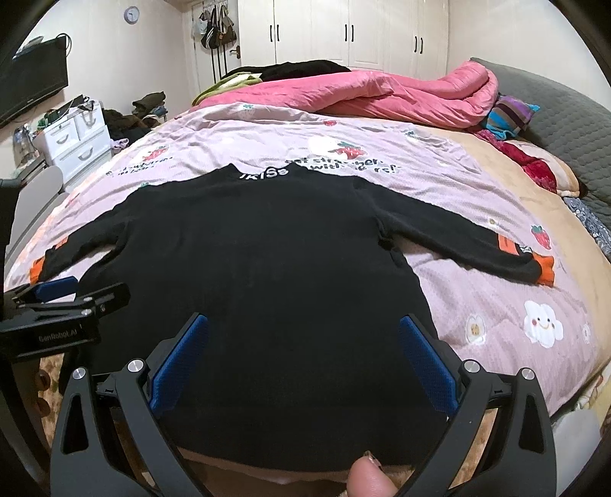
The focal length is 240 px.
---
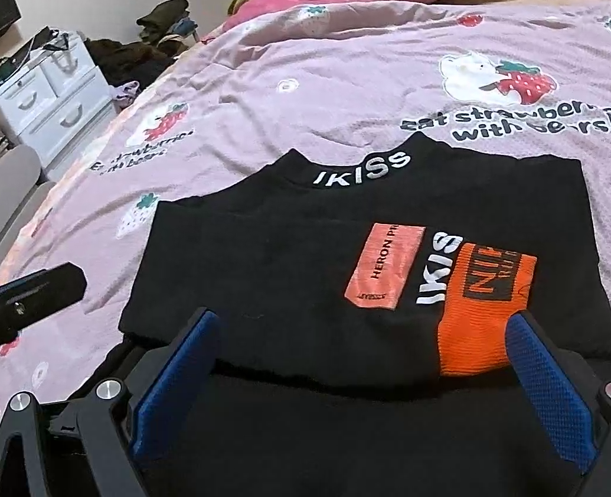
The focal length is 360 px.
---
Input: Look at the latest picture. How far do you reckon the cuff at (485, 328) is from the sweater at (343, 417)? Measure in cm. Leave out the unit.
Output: 9.5
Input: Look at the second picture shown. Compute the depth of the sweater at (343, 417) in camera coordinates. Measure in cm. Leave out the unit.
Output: 19.3
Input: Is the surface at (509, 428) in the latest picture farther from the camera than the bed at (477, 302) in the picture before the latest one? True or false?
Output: False.
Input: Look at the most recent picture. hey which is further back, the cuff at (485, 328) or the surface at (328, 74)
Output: surface at (328, 74)
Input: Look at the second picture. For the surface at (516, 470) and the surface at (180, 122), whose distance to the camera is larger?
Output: surface at (180, 122)
